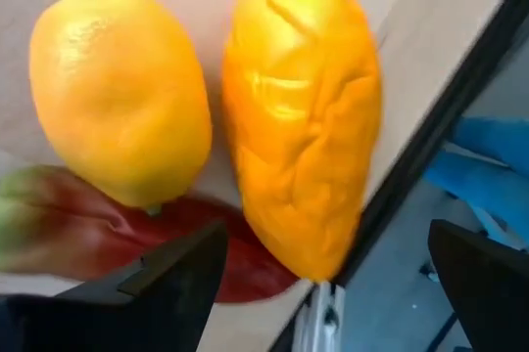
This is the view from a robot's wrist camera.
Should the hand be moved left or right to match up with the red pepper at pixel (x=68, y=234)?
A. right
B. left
B
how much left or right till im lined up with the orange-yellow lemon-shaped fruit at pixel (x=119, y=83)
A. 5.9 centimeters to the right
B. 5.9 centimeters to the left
B
